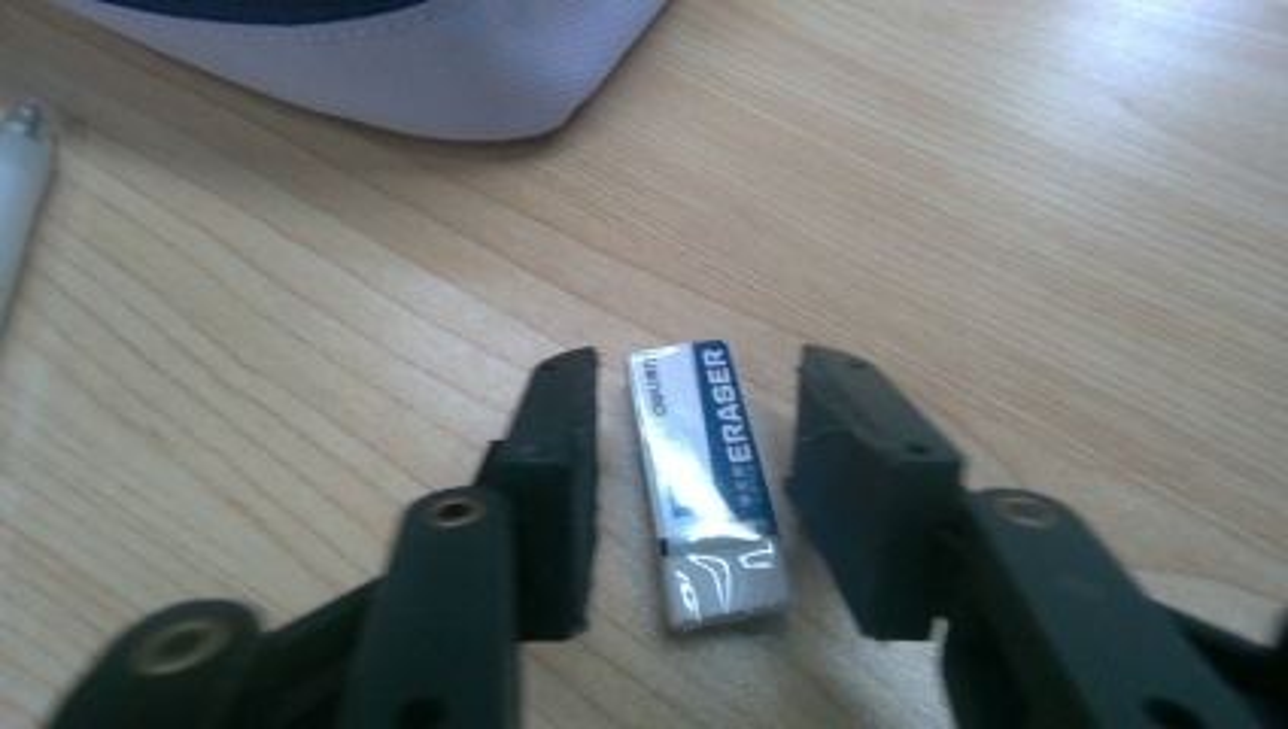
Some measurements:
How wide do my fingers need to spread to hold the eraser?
approximately 1.6 cm

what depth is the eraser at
approximately 9.6 cm

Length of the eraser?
approximately 4.3 cm

